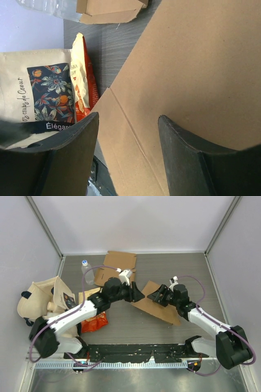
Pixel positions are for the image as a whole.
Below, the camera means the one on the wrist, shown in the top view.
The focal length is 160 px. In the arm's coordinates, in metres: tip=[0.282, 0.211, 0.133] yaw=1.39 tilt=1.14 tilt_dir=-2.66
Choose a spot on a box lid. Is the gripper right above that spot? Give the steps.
Box lid: pixel (195, 69)
Going straight down, the gripper lands at: (149, 114)
Offset right in the image ≈ 0.044 m
Offset up in the image ≈ 0.043 m
Image right, in the arm's axes = (cos(yaw), sin(yaw)) = (cos(1.39), sin(1.39)) = (0.180, 0.984)
Image up, in the arm's axes = (-sin(yaw), cos(yaw)) = (-0.984, 0.180)
Move = offset right × image right + offset up × image up = 0.044 × (0.180, 0.984) + 0.043 × (-0.984, 0.180) = (-0.034, 0.051) m
Goal = tip + move = (0.282, 0.211) + (-0.034, 0.051) = (0.248, 0.262) m
Distance to move = √((-0.034)² + 0.051²) = 0.061 m
Lined up (within 0.02 m)? 0.061 ≥ 0.02, so no
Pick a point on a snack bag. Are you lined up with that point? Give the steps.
Snack bag: pixel (83, 79)
Going straight down, the gripper lands at: (149, 114)
Offset right in the image ≈ -0.277 m
Offset up in the image ≈ 0.044 m
Image right, in the arm's axes = (cos(yaw), sin(yaw)) = (cos(1.39), sin(1.39)) = (0.180, 0.984)
Image up, in the arm's axes = (-sin(yaw), cos(yaw)) = (-0.984, 0.180)
Move = offset right × image right + offset up × image up = -0.277 × (0.180, 0.984) + 0.044 × (-0.984, 0.180) = (-0.093, -0.265) m
Goal = tip + move = (0.282, 0.211) + (-0.093, -0.265) = (0.189, -0.054) m
Distance to move = √((-0.093)² + (-0.265)²) = 0.281 m
Lined up (within 0.02 m)? 0.281 ≥ 0.02, so no
